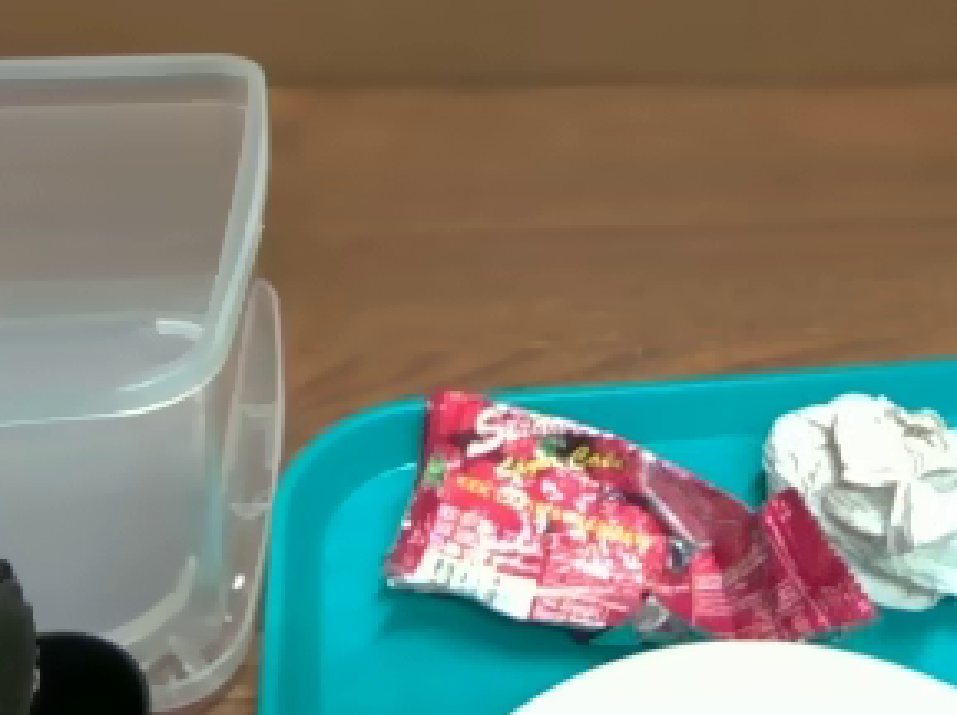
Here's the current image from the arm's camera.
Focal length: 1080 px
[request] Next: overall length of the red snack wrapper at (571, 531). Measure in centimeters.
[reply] Roughly 12.5 centimeters
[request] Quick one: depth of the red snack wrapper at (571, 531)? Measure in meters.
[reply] Roughly 0.303 meters
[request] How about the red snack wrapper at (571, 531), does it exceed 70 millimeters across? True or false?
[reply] False
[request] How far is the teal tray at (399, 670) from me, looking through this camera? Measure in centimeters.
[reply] Roughly 28.2 centimeters
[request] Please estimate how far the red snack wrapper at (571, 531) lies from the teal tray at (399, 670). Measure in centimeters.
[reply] Roughly 5.9 centimeters
